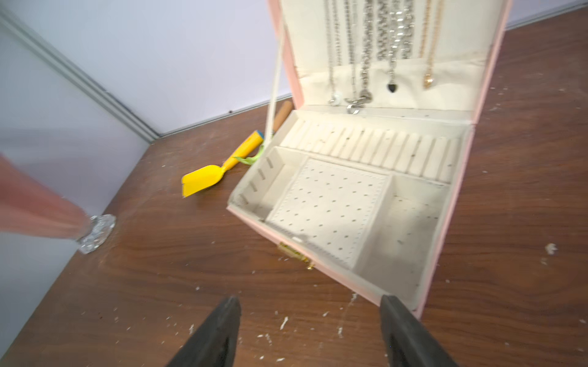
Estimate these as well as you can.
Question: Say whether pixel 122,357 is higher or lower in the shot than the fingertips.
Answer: Lower

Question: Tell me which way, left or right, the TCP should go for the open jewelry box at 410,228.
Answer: Right

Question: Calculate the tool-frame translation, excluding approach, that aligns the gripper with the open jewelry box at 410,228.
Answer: 0.120 meters right, 0.053 meters down

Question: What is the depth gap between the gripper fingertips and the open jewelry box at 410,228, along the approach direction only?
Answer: 0.121 meters

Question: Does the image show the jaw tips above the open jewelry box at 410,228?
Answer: No

